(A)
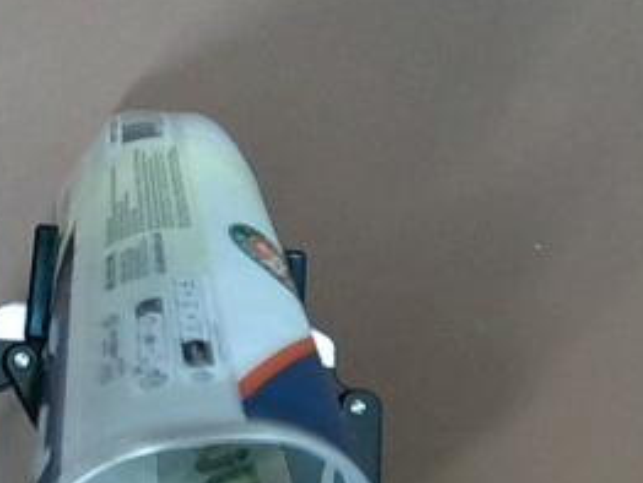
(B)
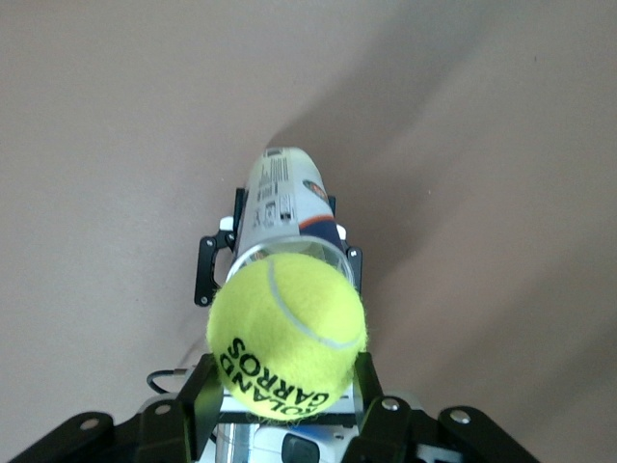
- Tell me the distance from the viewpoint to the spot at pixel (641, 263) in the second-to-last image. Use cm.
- I'd say 42.0 centimeters.
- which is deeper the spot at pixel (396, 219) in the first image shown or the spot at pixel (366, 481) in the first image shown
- That would be the spot at pixel (396, 219) in the first image shown.
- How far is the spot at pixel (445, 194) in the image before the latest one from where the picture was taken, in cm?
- Estimated at 39.6 centimeters.
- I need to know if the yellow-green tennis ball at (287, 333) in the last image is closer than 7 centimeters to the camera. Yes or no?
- no
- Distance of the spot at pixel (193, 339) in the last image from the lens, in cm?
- Close to 47.5 centimeters.
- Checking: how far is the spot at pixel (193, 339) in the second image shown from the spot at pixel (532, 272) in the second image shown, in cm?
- Just about 43.7 centimeters.
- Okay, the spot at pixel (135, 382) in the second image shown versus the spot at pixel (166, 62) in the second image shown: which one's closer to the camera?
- That would be the spot at pixel (166, 62) in the second image shown.
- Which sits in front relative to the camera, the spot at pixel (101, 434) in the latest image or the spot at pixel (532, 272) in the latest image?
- I'd say the spot at pixel (101, 434) in the latest image.
